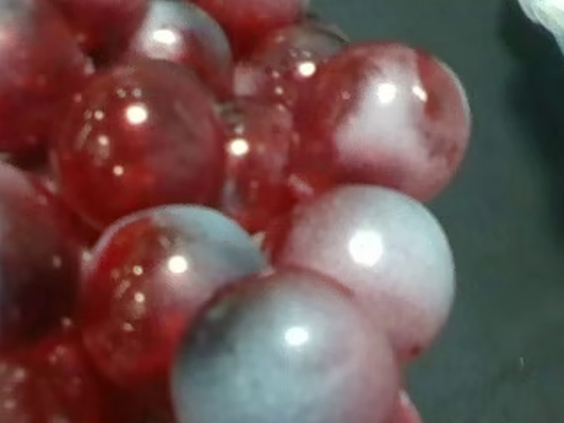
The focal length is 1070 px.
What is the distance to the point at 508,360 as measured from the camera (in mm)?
453

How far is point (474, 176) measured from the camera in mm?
461

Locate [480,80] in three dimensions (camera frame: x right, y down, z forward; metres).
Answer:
(0.084, -0.056, 0.467)

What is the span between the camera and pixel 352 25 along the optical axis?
46.2 centimetres

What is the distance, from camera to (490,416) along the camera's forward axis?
0.45 meters

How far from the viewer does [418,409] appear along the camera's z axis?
445 mm

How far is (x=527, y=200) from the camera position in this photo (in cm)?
46.3

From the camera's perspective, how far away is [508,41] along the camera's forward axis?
471 mm

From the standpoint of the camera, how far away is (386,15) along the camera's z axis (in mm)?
465

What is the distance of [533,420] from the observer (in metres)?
0.45
